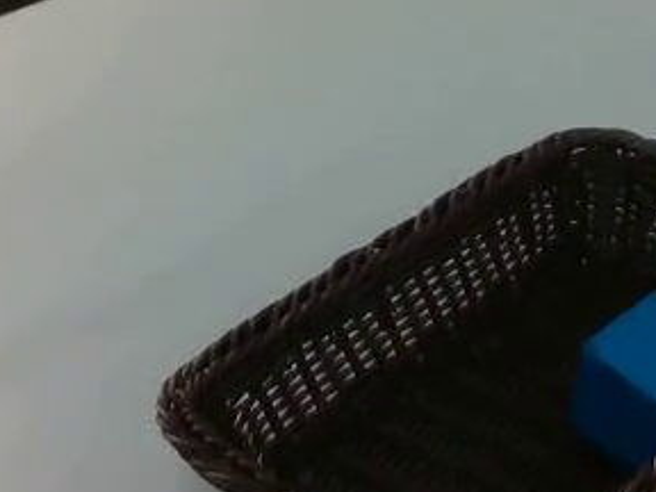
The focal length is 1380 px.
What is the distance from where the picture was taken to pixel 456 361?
64.3 centimetres

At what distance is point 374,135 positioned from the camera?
83.0 centimetres

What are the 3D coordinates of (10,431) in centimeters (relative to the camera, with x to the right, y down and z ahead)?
(-14.5, 8.5, 64.1)

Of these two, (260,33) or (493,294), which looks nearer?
(493,294)

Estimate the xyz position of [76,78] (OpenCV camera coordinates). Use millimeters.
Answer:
(-161, -107, 905)

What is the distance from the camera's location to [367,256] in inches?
24.41

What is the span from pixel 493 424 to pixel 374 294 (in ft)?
0.257

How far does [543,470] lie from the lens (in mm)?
580

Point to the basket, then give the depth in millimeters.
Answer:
[256,422], 585 millimeters

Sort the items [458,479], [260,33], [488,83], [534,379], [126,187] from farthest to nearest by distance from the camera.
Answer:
[260,33], [488,83], [126,187], [534,379], [458,479]

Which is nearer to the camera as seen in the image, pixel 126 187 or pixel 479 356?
pixel 479 356

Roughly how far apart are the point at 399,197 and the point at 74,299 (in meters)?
0.188

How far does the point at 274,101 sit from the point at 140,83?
9.2cm

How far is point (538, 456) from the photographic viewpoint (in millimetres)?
588

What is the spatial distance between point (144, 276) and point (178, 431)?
207 millimetres

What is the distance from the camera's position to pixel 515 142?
0.813 m

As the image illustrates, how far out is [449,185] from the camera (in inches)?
30.75

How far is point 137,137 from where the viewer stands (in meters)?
0.841
